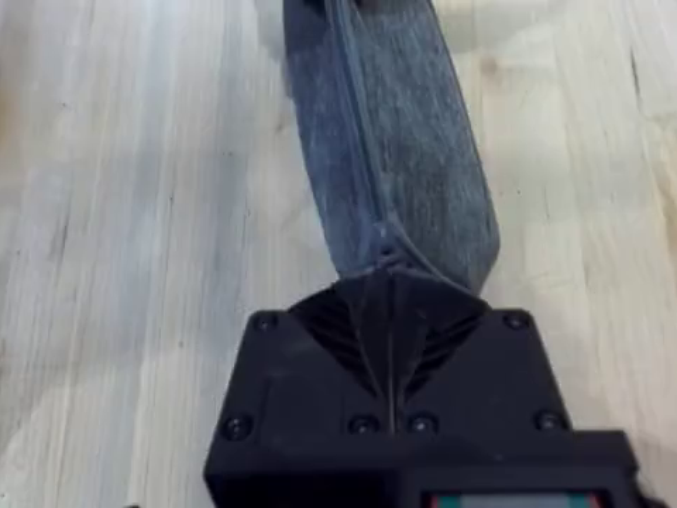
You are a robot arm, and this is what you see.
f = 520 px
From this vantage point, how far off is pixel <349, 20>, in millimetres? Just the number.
225
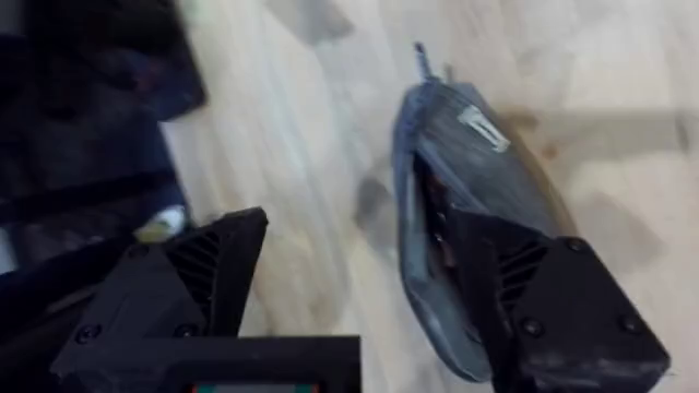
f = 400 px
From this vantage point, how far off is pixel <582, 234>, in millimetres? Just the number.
317
